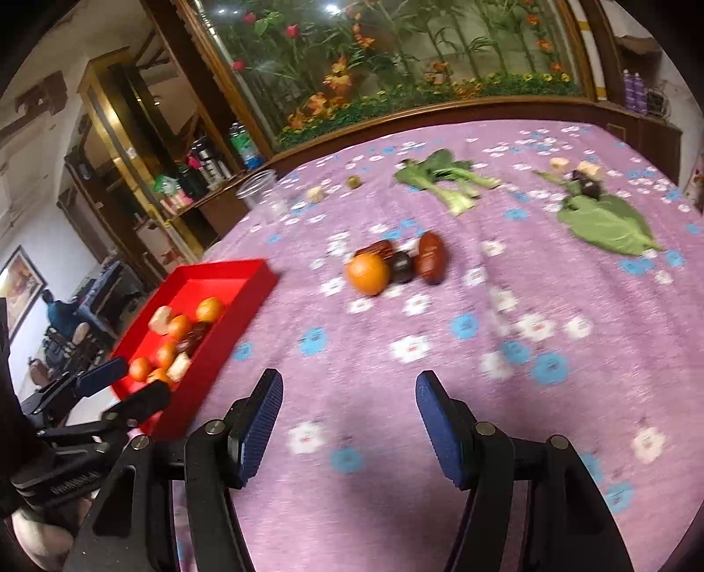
is the orange located at x=368, y=273 too wide for a gripper opening of 1 inch?
=> yes
How must the dark plum located at x=399, y=267 translate in the camera frame (left/right, up/down, forward/back) to arrive where the orange located at x=368, y=273 is?
=> left: 1.1 inches; down: 0.2 inches; back: 0.2 inches
